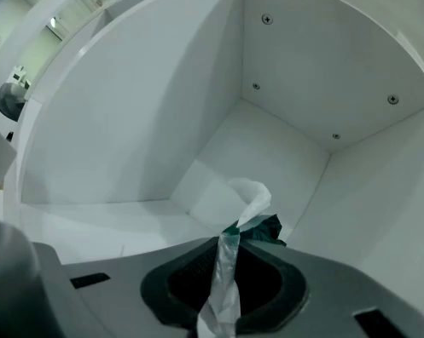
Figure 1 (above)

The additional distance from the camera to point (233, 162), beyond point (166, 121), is 10.6cm.
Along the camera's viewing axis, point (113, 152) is 10.5cm out.
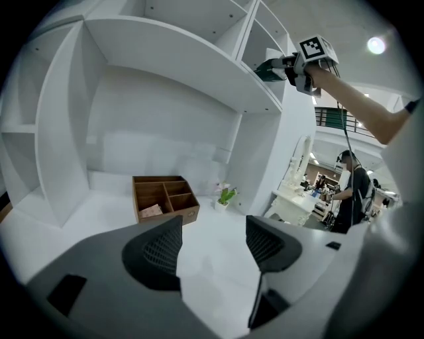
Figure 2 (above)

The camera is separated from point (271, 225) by 6.2cm.
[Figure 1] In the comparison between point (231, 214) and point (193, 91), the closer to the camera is point (193, 91).
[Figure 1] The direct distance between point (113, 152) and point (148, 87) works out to 6.6cm.
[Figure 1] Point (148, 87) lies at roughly 10.0cm from the camera.
